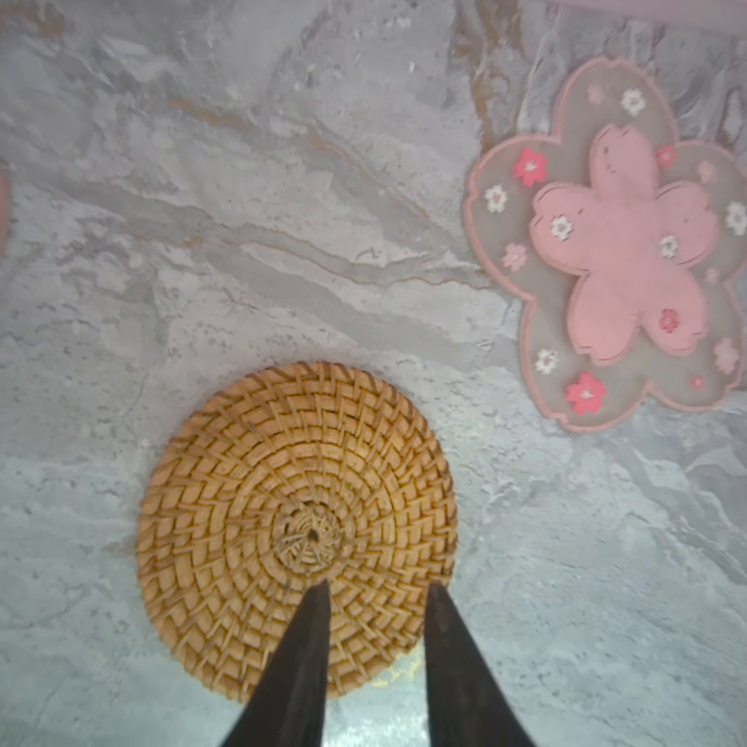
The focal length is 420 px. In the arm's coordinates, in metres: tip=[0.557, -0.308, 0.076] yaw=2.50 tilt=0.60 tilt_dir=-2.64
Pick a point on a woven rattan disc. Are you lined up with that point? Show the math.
Woven rattan disc: at (296, 525)
Where the gripper would land if lowered vertically: (337, 532)
Error right in the picture ≈ -0.014 m
Error up in the picture ≈ 0.003 m
Picture right, in the arm's axes = (cos(yaw), sin(yaw)) = (cos(2.50), sin(2.50)) = (-0.801, 0.598)
Picture up, in the arm's axes = (-sin(yaw), cos(yaw)) = (-0.598, -0.801)
Move = error right · picture right + error up · picture up = -0.014 · (-0.801, 0.598) + 0.003 · (-0.598, -0.801) = (0.009, -0.011) m
New position = tip + move = (0.557, -0.308) + (0.009, -0.011) = (0.566, -0.319) m
Length of the move = √(0.009² + (-0.011)²) = 0.014 m
Lined up (within 0.02 m)? 0.014 < 0.02, so yes
